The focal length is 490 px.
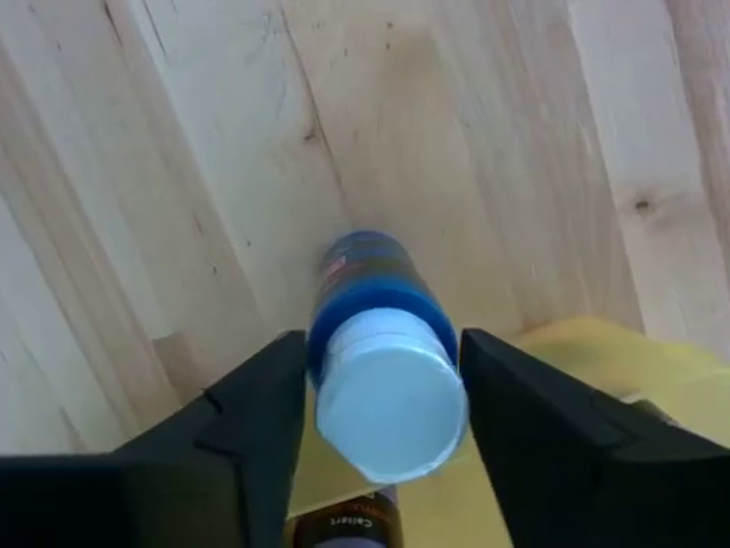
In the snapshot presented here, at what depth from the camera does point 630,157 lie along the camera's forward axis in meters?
0.175

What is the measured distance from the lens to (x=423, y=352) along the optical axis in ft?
0.278

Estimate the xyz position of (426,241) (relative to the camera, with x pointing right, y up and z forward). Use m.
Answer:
(0.022, 0.012, 0.180)

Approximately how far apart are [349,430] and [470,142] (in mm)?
119

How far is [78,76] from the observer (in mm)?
161

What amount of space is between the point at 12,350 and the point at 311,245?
12.2cm

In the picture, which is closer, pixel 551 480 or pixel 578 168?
pixel 551 480

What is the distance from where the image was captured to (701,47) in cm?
16.7

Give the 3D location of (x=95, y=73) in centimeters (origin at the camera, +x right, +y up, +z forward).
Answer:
(-9.1, 6.7, 16.1)

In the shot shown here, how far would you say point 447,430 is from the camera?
0.087 meters

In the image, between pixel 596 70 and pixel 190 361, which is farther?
pixel 190 361

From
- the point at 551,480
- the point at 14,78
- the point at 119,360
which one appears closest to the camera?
the point at 551,480

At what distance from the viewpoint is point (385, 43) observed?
0.163m

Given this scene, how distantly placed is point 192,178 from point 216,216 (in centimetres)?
1.5

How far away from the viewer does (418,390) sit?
0.085m

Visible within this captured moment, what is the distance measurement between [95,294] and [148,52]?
88 mm

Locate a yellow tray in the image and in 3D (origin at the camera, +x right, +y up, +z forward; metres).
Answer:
(686,387), at (0.079, -0.028, 0.124)

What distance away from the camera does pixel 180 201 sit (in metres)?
0.173
